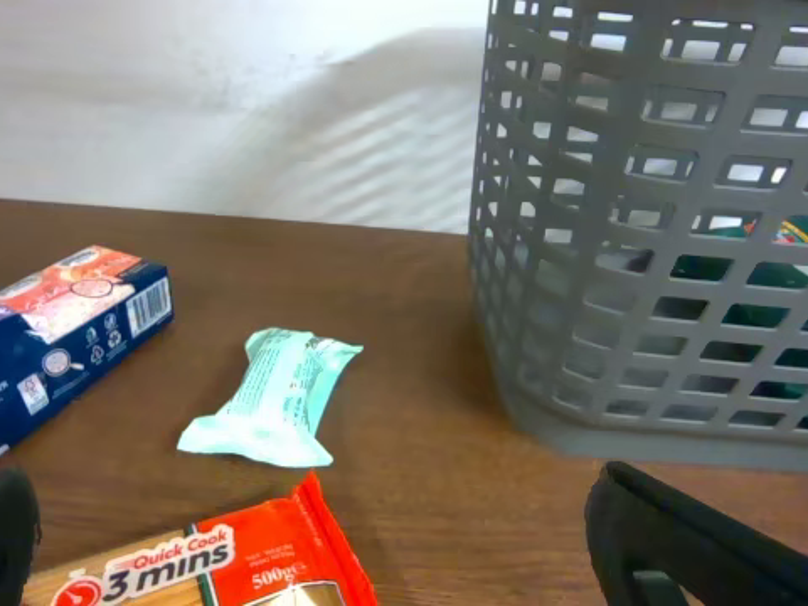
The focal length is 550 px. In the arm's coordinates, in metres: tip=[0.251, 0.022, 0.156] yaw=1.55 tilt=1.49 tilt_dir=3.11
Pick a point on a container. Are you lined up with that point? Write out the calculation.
Container: at (675, 236)
Spot straight below the gripper: below the picture
Error right in the picture ~ 0.151 m
Error up in the picture ~ 0.148 m
Picture right, in the arm's axes = (cos(yaw), sin(yaw)) = (cos(1.55), sin(1.55)) = (0.021, 1.000)
Picture up, in the arm's axes = (-sin(yaw), cos(yaw)) = (-1.000, 0.021)
Move = error right * picture right + error up * picture up = 0.151 * (0.021, 1.000) + 0.148 * (-1.000, 0.021) = (-0.145, 0.154) m
Goal = tip + move = (0.251, 0.022) + (-0.145, 0.154) = (0.106, 0.176) m
Length of the move = sqrt((-0.145)**2 + 0.154**2) = 0.212 m
Lined up (within 0.02 m)? 0.212 >= 0.02, so no
